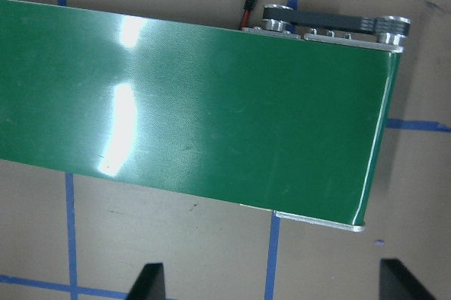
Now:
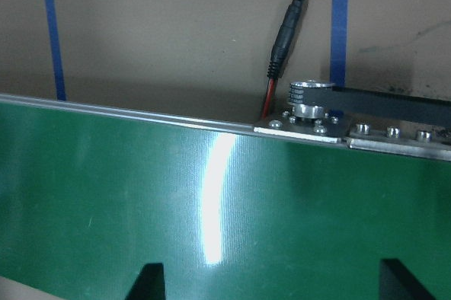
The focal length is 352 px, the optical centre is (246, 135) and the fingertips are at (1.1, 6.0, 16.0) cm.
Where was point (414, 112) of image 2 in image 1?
[342, 22]
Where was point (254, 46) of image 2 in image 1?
out of view
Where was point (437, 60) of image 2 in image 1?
[354, 4]
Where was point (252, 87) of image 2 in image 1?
[231, 17]
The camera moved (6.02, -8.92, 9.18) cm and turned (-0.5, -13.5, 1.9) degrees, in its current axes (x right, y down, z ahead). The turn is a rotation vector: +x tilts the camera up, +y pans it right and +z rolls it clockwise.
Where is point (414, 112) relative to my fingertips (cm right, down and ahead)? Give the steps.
Same point in image 1: (342, 22)
Lens distortion: small
With the camera's turn undone = (342, 22) rotated by (0.5, 13.5, -1.9) degrees = (435, 2)
Parallax in y = 2 - 112 = -110 px
Pixels from centre = 2 - 135 = -133 px
Depth = (focal length * move down - pixels from centre * move ahead) / parallax = (352 * (-8.92) - (-133) * 9.18) / (-110) = (-3139.84 - (-1220.94)) / (-110) = -1918.9 / (-110) = 17.4 cm
Right of the camera = (x - centre x) * depth / focal length = (414 - 246) * 17.4 / 352 = 8.3 cm
Down from the camera = (y - centre y) * depth / focal length = (112 - 135) * 17.4 / 352 = -1.1 cm
From the fingertips = (right, down, depth) - fingertips = (8.3, -1.1, 17.4) - (1.1, 6.0, 16.0) = (7.2, -7.1, 1.4) cm
Between the fingers? no
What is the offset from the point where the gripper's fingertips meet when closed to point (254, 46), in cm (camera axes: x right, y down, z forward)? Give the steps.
Same point in image 1: out of view, so can't triangulate
Depth by eye ~ 25.4 cm
Right of the camera = (x - centre x) * depth / focal length = (254 - 246) * 25.4 / 352 = 0.6 cm
Down from the camera = (y - centre y) * depth / focal length = (46 - 135) * 25.4 / 352 = -6.4 cm
From the fingertips = (right, down, depth) - fingertips = (0.6, -6.4, 25.4) - (1.1, 6.0, 16.0) = (-0.5, -12.4, 9.4) cm
Between the fingers? no
